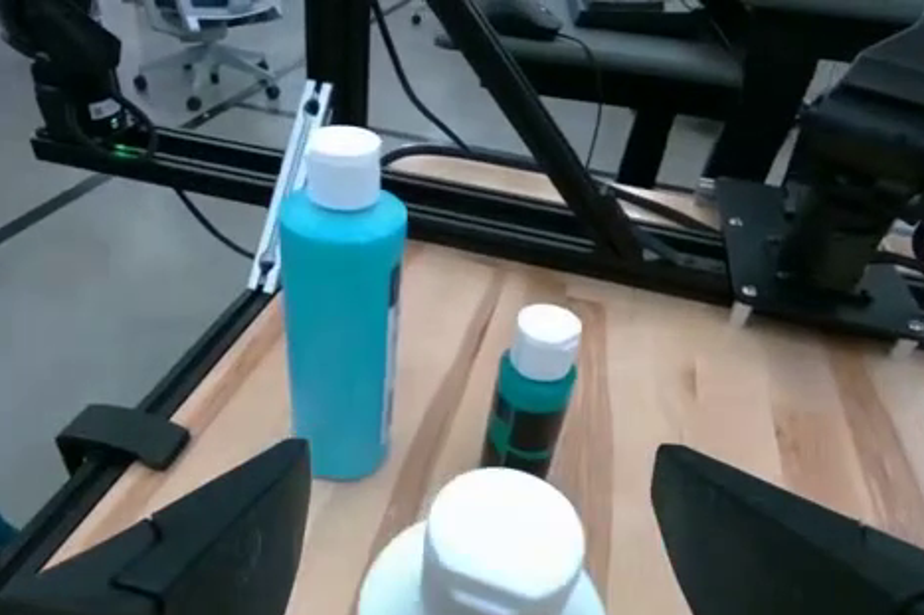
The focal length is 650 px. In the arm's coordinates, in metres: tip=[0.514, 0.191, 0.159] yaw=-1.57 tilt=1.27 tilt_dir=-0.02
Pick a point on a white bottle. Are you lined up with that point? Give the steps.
White bottle: pixel (495, 534)
Going straight down, the gripper lands at: (481, 491)
Error right in the picture ≈ 0.002 m
Error up in the picture ≈ -0.009 m
Picture right, in the arm's axes = (cos(yaw), sin(yaw)) = (cos(-1.57), sin(-1.57)) = (0.001, -1.000)
Picture up, in the arm's axes = (-sin(yaw), cos(yaw)) = (1.000, 0.001)
Move = error right * picture right + error up * picture up = 0.002 * (0.001, -1.000) + (-0.009) * (1.000, 0.001) = (-0.009, -0.002) m
Goal = tip + move = (0.514, 0.191) + (-0.009, -0.002) = (0.505, 0.189) m
Distance to move = sqrt((-0.009)^2 + (-0.002)^2) = 0.009 m
Lined up (within 0.02 m)? 0.009 < 0.02, so yes
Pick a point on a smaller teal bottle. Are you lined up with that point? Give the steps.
Smaller teal bottle: pixel (539, 358)
Going straight down, the gripper lands at: (481, 491)
Error right in the picture ≈ 0.042 m
Error up in the picture ≈ 0.134 m
Picture right, in the arm's axes = (cos(yaw), sin(yaw)) = (cos(-1.57), sin(-1.57)) = (0.001, -1.000)
Picture up, in the arm's axes = (-sin(yaw), cos(yaw)) = (1.000, 0.001)
Move = error right * picture right + error up * picture up = 0.042 * (0.001, -1.000) + 0.134 * (1.000, 0.001) = (0.134, -0.042) m
Goal = tip + move = (0.514, 0.191) + (0.134, -0.042) = (0.648, 0.149) m
Distance to move = sqrt(0.134^2 + (-0.042)^2) = 0.140 m
Lined up (within 0.02 m)? 0.140 >= 0.02, so no
